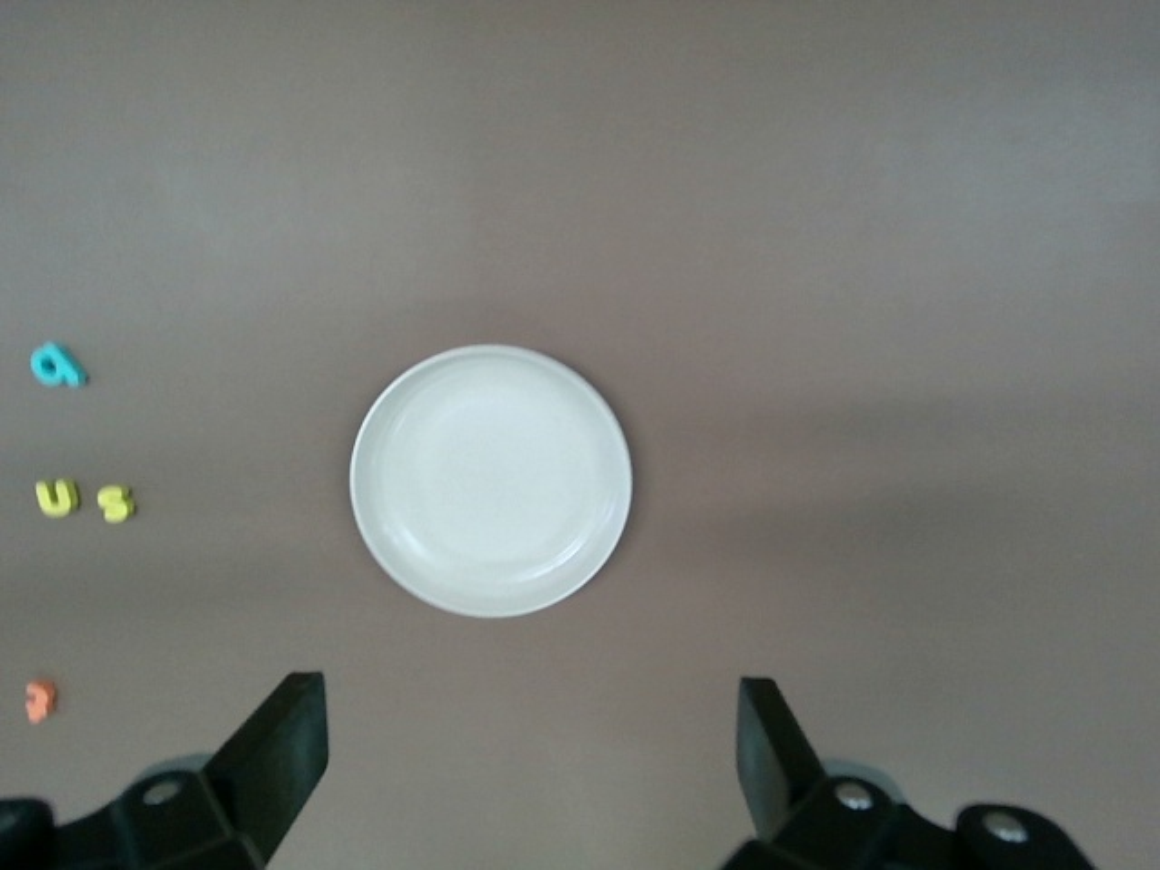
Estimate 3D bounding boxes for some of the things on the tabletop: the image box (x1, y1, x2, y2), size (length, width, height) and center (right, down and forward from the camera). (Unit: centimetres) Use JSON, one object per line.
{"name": "white plate", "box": [350, 346, 631, 616], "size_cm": [19.8, 19.4, 1.8], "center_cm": [-6.4, 3.6, 51.3]}

